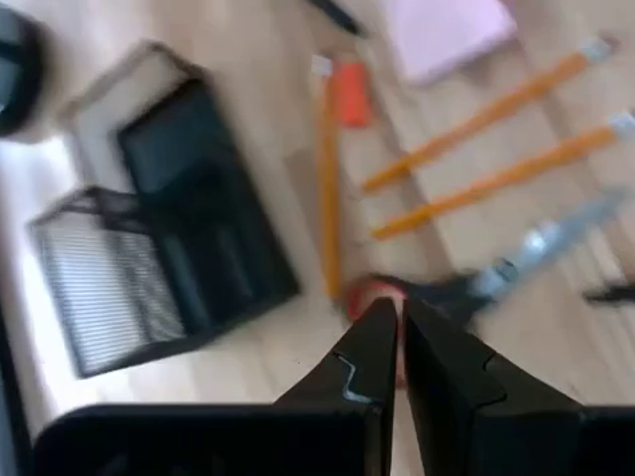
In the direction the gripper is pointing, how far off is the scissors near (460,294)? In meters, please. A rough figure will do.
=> 0.14 m along the approach axis.
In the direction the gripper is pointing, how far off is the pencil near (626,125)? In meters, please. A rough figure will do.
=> 0.16 m along the approach axis.
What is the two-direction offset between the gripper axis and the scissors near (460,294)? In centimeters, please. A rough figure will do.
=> Move the gripper 5 cm right and 6 cm down.
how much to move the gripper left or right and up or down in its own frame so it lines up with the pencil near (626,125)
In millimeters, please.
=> In the gripper's own frame, pointing the fingers straight at the pencil near (626,125) calls for a shift of 138 mm right and 36 mm up.
